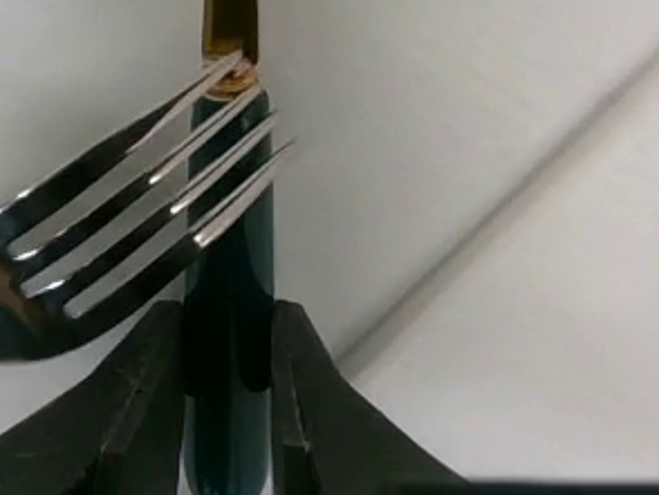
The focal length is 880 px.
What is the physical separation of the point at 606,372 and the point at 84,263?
4.77 inches

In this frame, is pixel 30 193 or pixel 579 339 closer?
pixel 30 193

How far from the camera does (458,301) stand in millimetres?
173

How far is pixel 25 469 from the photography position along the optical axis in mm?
78

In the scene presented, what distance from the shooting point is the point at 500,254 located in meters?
0.171

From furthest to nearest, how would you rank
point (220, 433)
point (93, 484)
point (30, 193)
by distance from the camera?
point (220, 433), point (30, 193), point (93, 484)

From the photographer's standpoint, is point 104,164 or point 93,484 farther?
point 104,164

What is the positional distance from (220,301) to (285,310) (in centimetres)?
1.1

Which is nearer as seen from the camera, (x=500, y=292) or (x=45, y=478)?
(x=45, y=478)

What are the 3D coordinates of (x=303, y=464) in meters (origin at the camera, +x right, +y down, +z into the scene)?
(-0.002, 0.020, 0.082)

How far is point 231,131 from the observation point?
0.135 m

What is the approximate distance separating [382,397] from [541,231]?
0.045 m

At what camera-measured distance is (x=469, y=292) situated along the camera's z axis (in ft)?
0.569

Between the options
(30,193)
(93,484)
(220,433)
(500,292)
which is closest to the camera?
(93,484)

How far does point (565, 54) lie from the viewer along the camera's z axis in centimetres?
15.4

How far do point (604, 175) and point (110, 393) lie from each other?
10.8 cm

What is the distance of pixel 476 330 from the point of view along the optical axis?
0.179 m

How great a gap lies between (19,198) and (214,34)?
0.037 metres

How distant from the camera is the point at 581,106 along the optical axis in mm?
161

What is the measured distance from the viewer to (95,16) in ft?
0.409

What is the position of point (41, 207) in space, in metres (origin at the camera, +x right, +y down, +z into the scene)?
(-0.042, -0.006, 0.125)

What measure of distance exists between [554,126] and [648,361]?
68 mm

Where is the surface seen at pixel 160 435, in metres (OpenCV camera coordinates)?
(-0.020, 0.022, 0.103)
